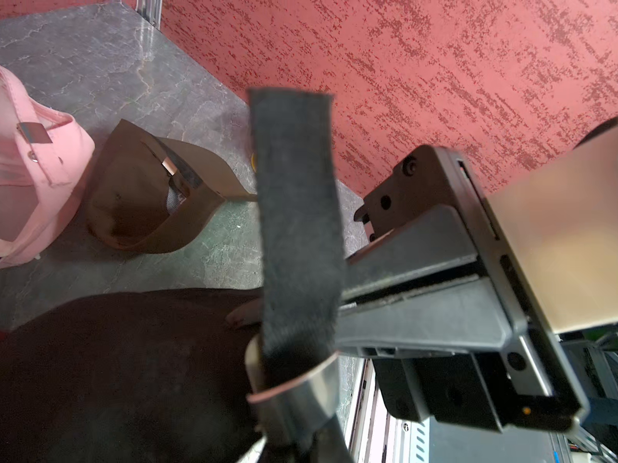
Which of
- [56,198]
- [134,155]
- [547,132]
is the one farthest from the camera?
[547,132]

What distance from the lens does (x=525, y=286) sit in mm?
100

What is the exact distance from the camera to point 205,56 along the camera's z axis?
60.5 centimetres

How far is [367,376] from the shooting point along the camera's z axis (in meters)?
0.426

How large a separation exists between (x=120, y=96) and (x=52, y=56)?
3.77 inches

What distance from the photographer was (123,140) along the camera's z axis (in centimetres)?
32.3

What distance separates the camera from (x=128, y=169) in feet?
1.027

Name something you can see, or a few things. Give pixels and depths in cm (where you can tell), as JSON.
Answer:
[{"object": "metal buckle", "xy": [294, 385], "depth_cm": 6.2}, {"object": "brown cap", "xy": [153, 196], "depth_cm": 34.2}, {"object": "dark crown", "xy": [117, 361]}]

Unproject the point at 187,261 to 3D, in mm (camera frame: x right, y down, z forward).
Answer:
(-167, 38, 356)

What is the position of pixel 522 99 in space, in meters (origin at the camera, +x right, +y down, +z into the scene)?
(0.377, -0.219, 0.467)

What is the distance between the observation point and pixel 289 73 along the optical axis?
22.36 inches

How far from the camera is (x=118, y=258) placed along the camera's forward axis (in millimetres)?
314

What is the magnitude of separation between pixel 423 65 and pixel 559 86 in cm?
21.8

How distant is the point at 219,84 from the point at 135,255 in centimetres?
40.2

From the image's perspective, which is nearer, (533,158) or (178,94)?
(178,94)

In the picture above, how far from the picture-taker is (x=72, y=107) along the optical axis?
365 mm

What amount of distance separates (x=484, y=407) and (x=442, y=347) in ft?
0.144

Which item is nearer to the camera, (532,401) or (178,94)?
(532,401)
